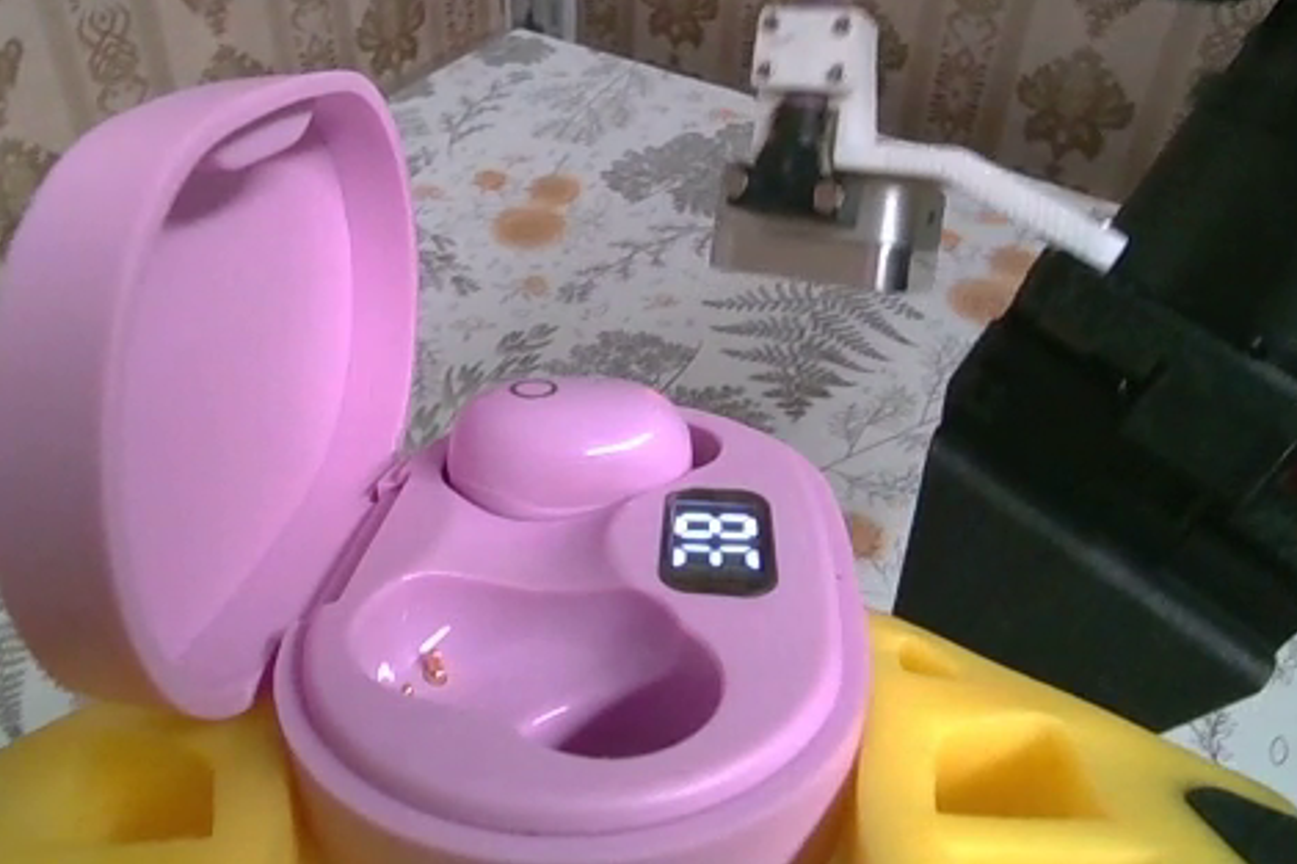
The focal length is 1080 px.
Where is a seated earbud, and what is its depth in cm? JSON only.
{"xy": [539, 448], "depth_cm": 8.8}
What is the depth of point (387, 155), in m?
0.101
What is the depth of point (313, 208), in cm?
9.8
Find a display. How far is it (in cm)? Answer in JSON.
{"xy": [718, 547], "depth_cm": 8.0}
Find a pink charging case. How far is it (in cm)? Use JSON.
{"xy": [558, 655], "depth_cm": 7.5}
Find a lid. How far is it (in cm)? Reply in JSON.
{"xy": [197, 365], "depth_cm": 7.9}
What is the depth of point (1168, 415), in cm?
15.4
